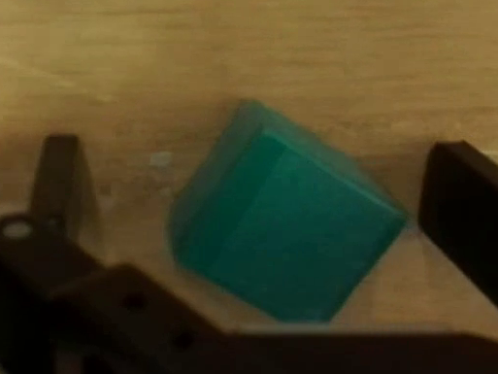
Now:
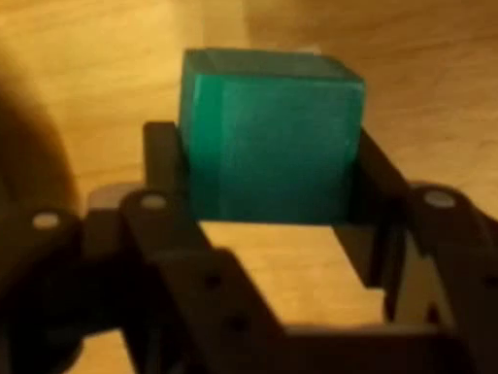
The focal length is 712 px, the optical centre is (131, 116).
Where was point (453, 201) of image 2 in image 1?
on the gripper
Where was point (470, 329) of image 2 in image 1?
on the gripper
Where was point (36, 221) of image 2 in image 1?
on the gripper
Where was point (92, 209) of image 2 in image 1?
on the gripper
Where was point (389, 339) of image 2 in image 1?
on the gripper
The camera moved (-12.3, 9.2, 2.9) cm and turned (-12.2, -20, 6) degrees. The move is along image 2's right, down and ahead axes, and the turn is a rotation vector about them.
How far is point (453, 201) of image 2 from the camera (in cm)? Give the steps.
Same point in image 1: it moves with the camera, so can't triangulate
Estimated depth ≈ 12.7 cm
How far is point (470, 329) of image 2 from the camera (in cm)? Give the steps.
Same point in image 1: it moves with the camera, so can't triangulate
Estimated depth ≈ 8.8 cm
